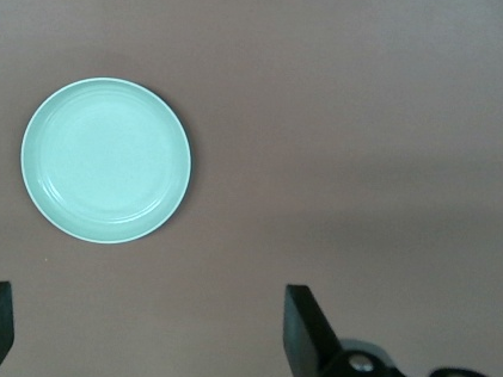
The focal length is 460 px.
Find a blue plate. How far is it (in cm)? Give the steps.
Pixel: (104, 148)
Endpoints: (22, 160), (190, 160)
Size in the image = 190 − 22 = 168 px
Real size ≈ 19.9 cm
Depth = focal length × real size ÷ size in the image = 460 × 19.9 ÷ 168 = 54.5 cm
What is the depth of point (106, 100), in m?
0.55
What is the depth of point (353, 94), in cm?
54.7
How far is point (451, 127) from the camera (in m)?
0.55
